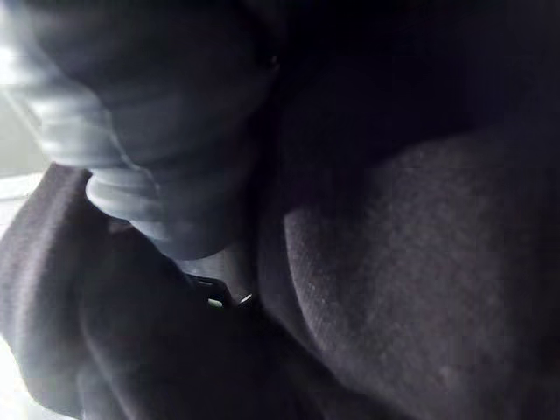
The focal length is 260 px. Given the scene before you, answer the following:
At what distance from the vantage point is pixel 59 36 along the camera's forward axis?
3.52 inches

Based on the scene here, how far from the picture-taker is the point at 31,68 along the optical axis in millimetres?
99
